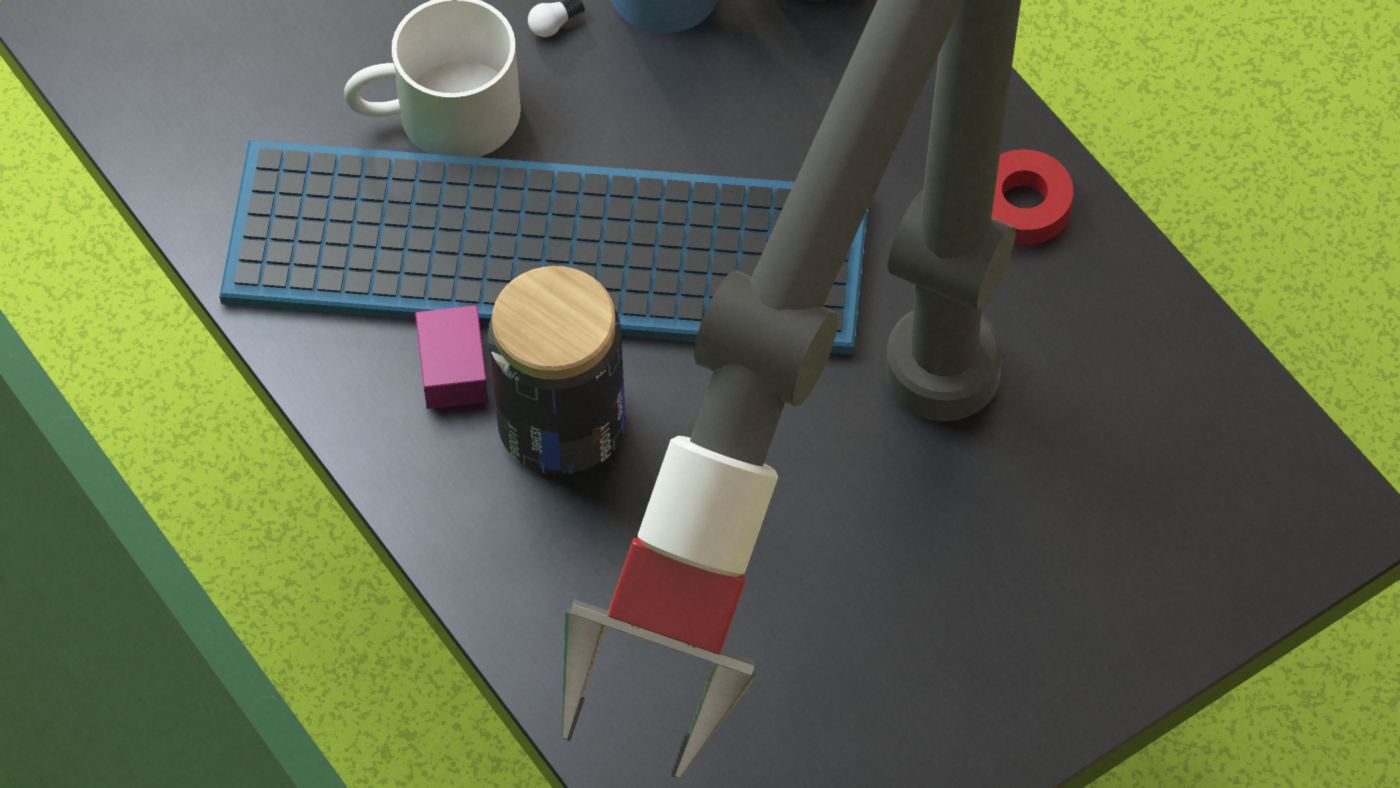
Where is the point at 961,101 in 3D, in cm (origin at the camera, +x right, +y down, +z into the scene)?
(15.9, -17.8, 256.8)

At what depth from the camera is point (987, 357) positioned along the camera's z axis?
2.822 m

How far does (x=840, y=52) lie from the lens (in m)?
2.994

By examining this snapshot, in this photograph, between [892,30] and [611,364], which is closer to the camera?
[892,30]

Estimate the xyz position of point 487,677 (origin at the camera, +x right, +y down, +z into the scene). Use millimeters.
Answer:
(-138, 184, 2742)

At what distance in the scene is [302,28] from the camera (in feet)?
9.879

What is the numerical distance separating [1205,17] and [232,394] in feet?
3.048

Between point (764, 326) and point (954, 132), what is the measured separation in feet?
0.860

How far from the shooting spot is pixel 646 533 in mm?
2415

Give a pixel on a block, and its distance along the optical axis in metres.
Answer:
[451,357], 2.833 metres

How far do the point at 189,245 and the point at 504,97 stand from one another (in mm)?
240

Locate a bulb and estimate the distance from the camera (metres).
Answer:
[553,16], 2.988 metres

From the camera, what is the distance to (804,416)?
2.840m

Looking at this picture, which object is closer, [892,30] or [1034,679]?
[892,30]

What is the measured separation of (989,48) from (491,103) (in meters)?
0.495

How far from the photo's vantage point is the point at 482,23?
115.89 inches

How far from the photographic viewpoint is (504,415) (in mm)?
2782

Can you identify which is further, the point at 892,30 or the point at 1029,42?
the point at 1029,42

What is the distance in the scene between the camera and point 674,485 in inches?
94.71
